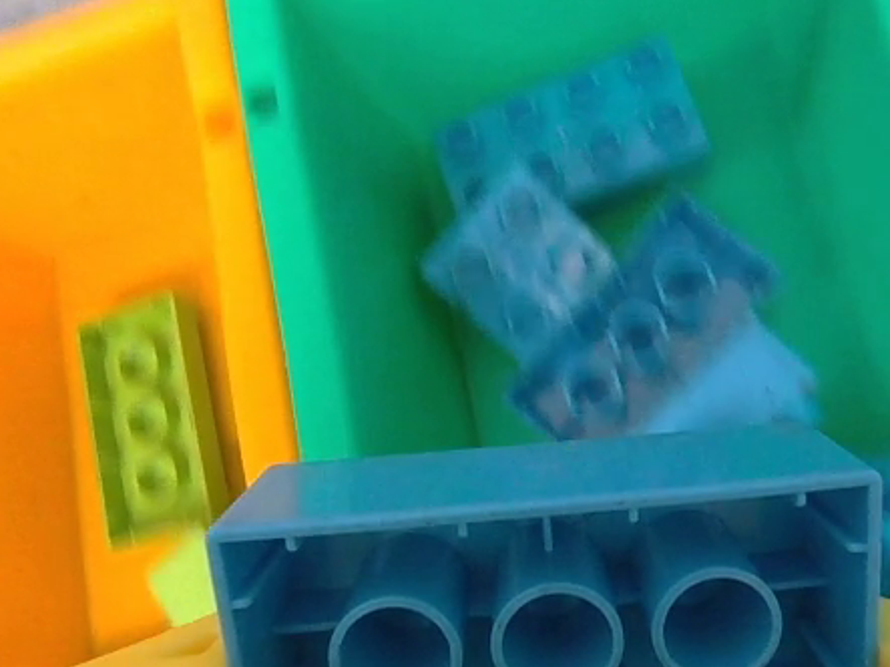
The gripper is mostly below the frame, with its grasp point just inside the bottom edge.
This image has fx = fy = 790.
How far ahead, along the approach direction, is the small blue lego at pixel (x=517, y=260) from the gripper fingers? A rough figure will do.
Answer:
The small blue lego at pixel (x=517, y=260) is 0.10 meters ahead.
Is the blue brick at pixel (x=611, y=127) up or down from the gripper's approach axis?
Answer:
To aim directly at the blue brick at pixel (x=611, y=127), the end effector must shift, in its own frame, up.
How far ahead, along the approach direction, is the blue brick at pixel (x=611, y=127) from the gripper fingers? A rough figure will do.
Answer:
The blue brick at pixel (x=611, y=127) is 0.12 meters ahead.
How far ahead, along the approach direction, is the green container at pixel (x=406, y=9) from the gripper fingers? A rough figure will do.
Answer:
The green container at pixel (x=406, y=9) is 0.11 meters ahead.
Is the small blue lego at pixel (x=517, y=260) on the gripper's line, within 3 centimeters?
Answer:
yes
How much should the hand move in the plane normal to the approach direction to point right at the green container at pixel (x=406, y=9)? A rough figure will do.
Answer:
To line the gripper up with the green container at pixel (x=406, y=9) in its own frame, it should move 0.03 meters left and 0.07 meters up.
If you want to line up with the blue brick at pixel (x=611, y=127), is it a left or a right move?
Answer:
Right, as far as I can tell.
